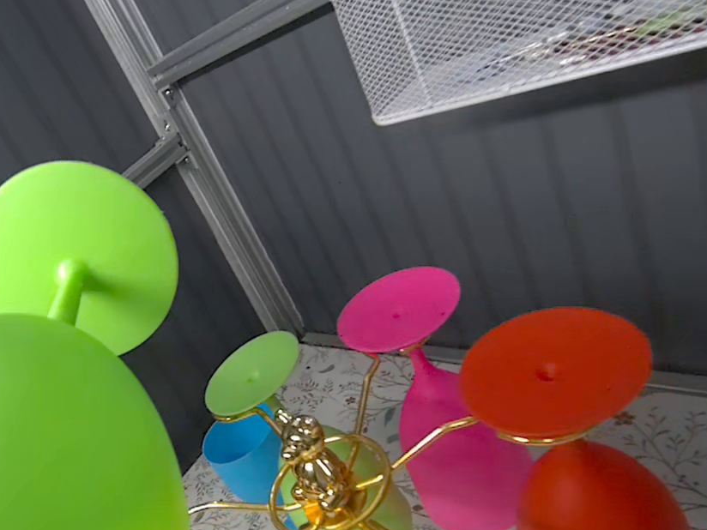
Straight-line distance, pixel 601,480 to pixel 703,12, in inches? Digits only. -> 10.1
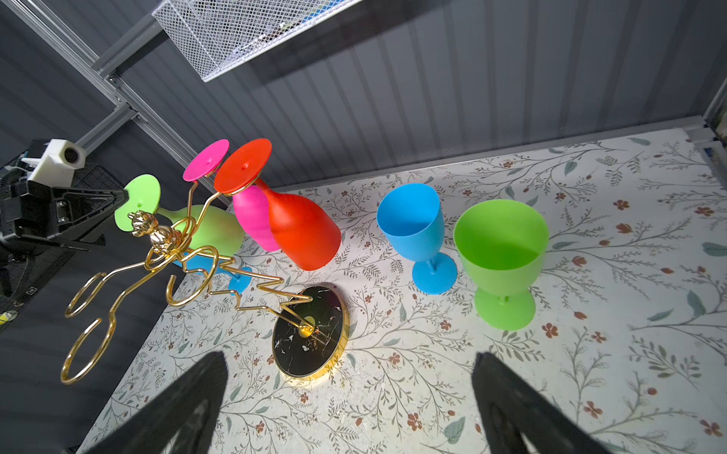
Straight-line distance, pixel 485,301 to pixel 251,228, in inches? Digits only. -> 14.5
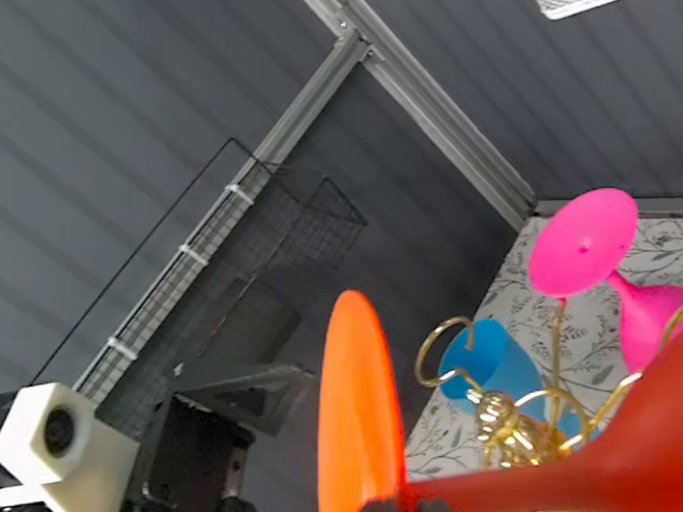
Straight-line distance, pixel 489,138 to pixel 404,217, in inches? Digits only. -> 6.9
